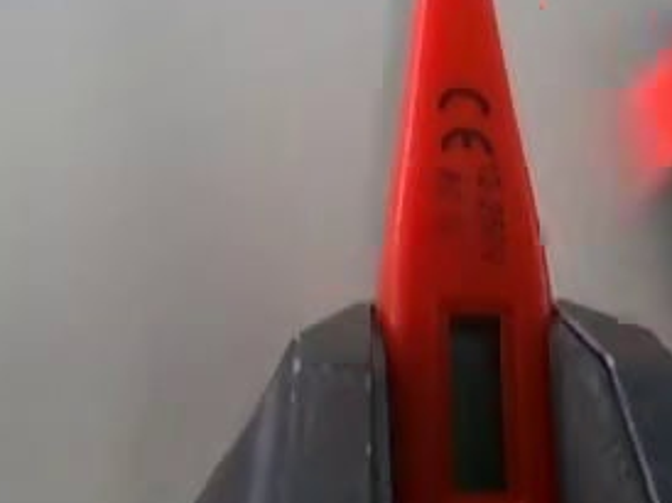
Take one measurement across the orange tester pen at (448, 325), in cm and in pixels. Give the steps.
Actual size: about 1.5 cm
Opposite edges: (384, 327), (548, 323)
Apparent size = sqrt((548 - 384)^2 + (327 - 323)^2) = 164 px
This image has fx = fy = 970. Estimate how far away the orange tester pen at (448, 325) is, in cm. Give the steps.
Depth = focal length * actual size / apparent size = 970 * 1.5 / 164 = 8.9 cm
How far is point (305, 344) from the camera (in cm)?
8.8
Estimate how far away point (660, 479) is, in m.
0.07
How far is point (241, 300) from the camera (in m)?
0.10
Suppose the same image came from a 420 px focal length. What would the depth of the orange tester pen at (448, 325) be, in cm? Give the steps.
Depth = focal length * actual size / apparent size = 420 * 1.5 / 164 = 3.8 cm
